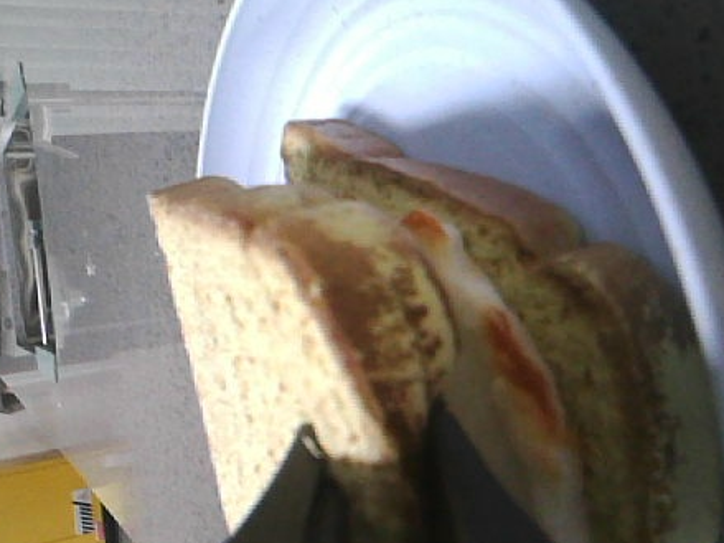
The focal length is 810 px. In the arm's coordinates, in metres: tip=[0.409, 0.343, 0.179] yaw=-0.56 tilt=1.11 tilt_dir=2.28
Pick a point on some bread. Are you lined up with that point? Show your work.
Bread: at (312, 306)
Spot straight below the gripper: (665, 424)
Offset right in the picture ≈ 0.008 m (measured parallel to the ground, though from here the point appears left of the landing spot)
Offset up in the picture ≈ 0.027 m
Picture right, in the arm's axes = (cos(yaw), sin(yaw)) = (cos(-0.56), sin(-0.56)) = (0.847, -0.531)
Picture up, in the arm's axes = (-sin(yaw), cos(yaw)) = (0.531, 0.847)
Move = offset right × picture right + offset up × picture up = 0.008 × (0.847, -0.531) + 0.027 × (0.531, 0.847) = (0.021, 0.019) m
Goal = tip + move = (0.409, 0.343) + (0.021, 0.019) = (0.430, 0.362) m
Distance to move = √(0.021² + 0.019²) = 0.028 m
Lined up (within 0.02 m)? 0.028 ≥ 0.02, so no
